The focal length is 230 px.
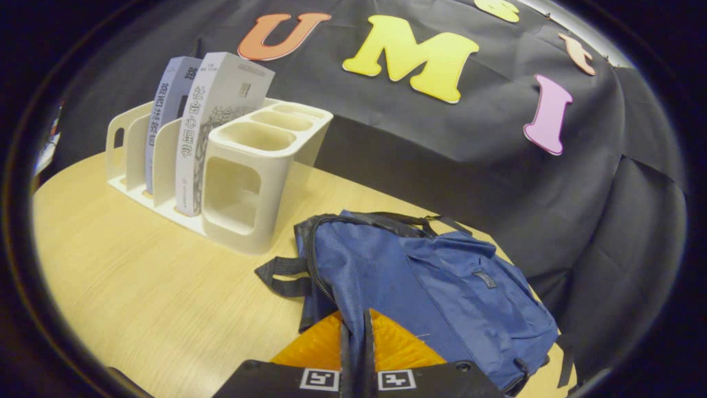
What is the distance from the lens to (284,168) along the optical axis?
0.23 meters

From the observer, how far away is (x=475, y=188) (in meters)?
0.61

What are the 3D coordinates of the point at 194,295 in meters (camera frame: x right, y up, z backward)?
(-0.184, -0.116, -0.185)

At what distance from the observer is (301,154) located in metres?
0.26

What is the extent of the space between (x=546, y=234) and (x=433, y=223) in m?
0.45

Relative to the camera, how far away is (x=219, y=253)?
262mm

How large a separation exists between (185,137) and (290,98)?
18.52 inches

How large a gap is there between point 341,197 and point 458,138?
0.38m

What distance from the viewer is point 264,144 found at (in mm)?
304

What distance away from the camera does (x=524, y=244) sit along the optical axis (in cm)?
60.7

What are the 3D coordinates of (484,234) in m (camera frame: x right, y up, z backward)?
(0.441, -0.117, -0.656)

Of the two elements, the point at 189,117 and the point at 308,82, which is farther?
the point at 308,82

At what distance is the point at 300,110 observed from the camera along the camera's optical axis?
0.39m

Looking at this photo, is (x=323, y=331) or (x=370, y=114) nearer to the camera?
(x=323, y=331)

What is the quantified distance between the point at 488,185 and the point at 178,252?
75.4 centimetres

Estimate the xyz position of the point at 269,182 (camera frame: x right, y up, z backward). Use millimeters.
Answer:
(-93, 24, -240)

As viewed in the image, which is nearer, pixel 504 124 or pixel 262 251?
pixel 262 251

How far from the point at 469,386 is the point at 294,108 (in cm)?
46.4

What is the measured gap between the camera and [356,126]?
0.62 m

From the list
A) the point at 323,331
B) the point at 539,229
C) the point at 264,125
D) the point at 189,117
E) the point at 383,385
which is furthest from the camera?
the point at 539,229

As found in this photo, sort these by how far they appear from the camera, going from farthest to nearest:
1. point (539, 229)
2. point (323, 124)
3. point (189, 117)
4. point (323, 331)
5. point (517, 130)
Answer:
point (539, 229), point (517, 130), point (323, 124), point (189, 117), point (323, 331)

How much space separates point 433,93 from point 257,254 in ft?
2.03

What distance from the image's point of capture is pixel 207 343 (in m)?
0.14
